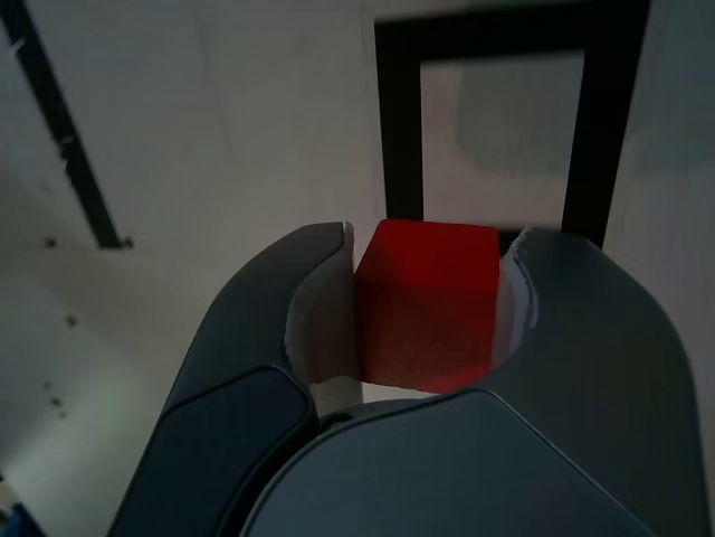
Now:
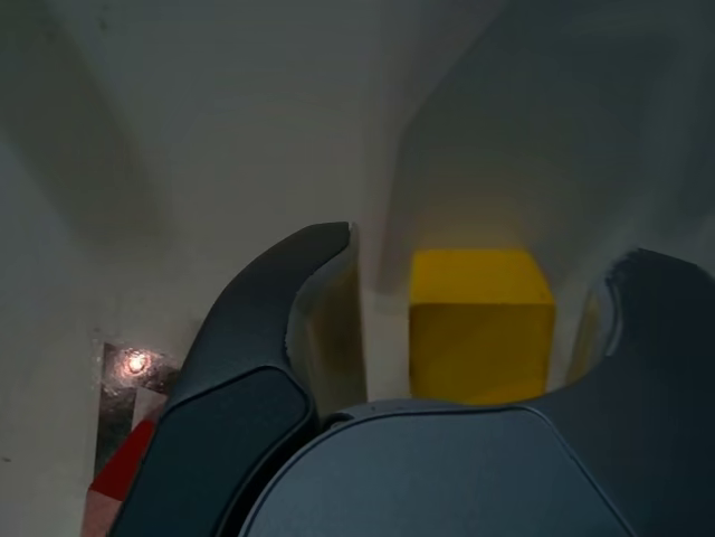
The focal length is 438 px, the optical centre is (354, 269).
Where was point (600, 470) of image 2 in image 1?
on the gripper
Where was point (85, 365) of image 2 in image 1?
[360, 72]
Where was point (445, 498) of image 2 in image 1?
on the gripper
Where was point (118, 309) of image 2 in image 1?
out of view
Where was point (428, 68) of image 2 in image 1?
out of view
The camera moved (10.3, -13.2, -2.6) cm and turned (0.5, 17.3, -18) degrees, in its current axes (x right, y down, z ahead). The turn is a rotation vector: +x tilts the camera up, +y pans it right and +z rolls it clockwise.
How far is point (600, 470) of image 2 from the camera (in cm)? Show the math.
Match in image 1: it moves with the camera, so can't triangulate
Depth by eye ≈ 5.2 cm
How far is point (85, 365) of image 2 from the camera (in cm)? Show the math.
Match in image 1: (360, 72)
Lens distortion: small
Corrected for the turn = (360, 72) rotated by (-0.5, -17.3, 18) degrees = (289, 63)
Shift in y = 63 - 365 = -302 px
Pixels from centre = 63 - 269 = -206 px
Depth = (focal length · move down - pixels from centre · move ahead) / shift = (438 · (-13.2) - (-206) · (-2.6)) / (-302) = (-5781.6 - 535.6) / (-302) = -6317.2 / (-302) = 20.9 cm
